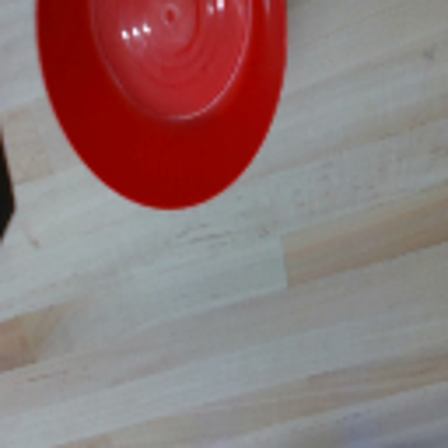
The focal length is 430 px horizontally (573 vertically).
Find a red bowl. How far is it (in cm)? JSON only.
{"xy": [169, 103], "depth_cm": 25.4}
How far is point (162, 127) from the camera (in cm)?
25.4
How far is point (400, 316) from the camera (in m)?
0.320
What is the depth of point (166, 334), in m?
0.325
